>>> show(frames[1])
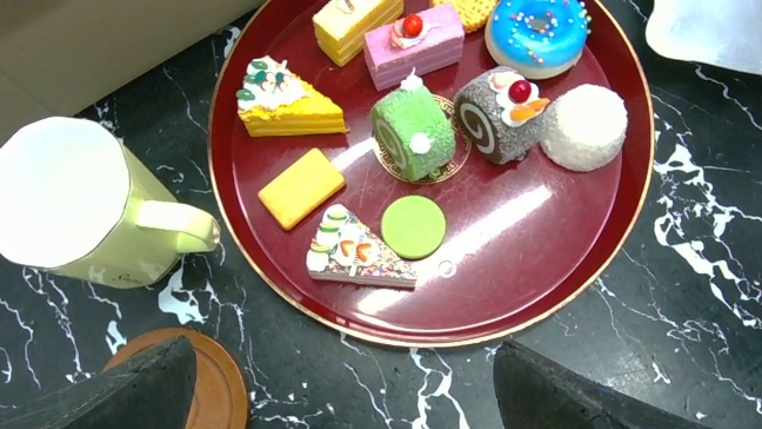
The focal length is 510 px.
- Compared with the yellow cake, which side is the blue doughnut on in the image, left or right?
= right
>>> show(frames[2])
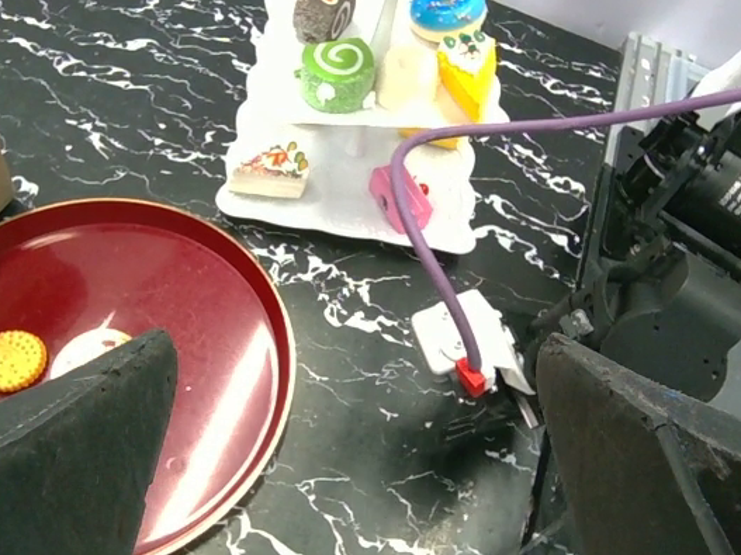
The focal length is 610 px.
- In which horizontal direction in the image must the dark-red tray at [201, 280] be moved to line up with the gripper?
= right
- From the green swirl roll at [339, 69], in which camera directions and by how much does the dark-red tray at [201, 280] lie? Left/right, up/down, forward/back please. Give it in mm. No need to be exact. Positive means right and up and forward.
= -123, -162, 69
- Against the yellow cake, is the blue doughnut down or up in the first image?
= up
